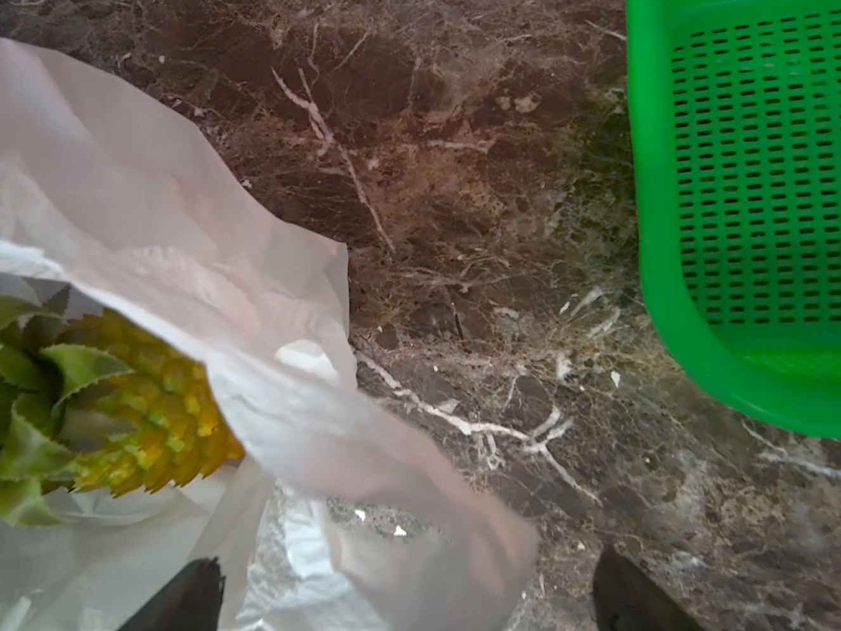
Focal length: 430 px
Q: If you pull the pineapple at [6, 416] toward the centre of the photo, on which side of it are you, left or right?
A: right
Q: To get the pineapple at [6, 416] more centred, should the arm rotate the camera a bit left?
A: yes
